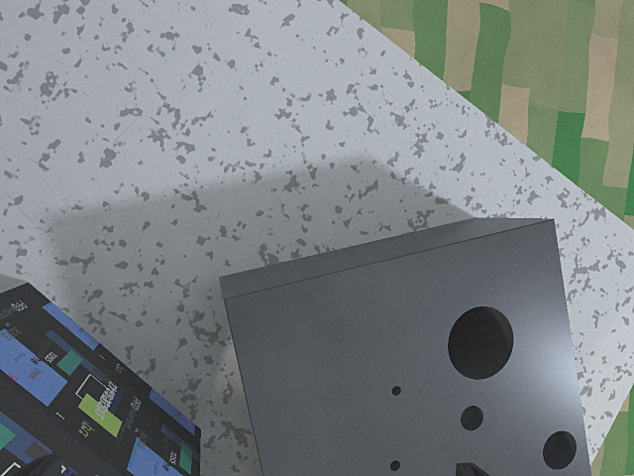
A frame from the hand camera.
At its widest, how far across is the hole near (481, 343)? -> About 3 cm.
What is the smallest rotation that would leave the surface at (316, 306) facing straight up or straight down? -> About 0 degrees.
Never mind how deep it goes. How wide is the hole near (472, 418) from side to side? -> About 1 cm.
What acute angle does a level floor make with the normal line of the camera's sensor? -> About 76 degrees.
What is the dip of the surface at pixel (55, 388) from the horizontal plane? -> About 90 degrees.
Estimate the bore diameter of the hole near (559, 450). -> About 2 cm.
